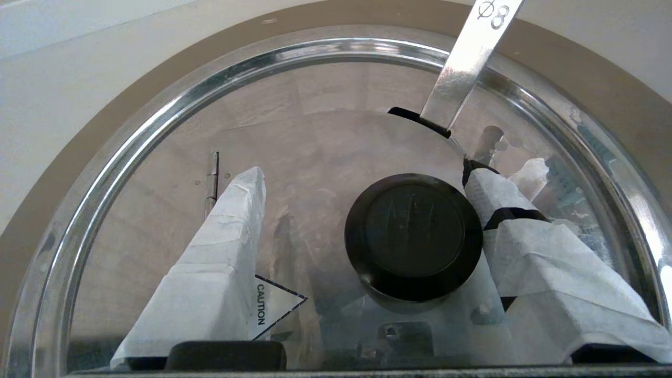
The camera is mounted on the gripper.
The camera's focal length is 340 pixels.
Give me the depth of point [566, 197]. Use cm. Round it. Approximately 14 cm.
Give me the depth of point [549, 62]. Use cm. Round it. Approximately 16 cm.
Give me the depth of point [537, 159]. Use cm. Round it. Approximately 15 cm.
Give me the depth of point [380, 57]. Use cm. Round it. Approximately 17 cm.
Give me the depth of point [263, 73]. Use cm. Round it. Approximately 17 cm.
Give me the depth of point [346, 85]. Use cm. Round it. Approximately 17 cm.
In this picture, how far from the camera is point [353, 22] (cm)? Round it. The camera is 18 cm from point [353, 22].
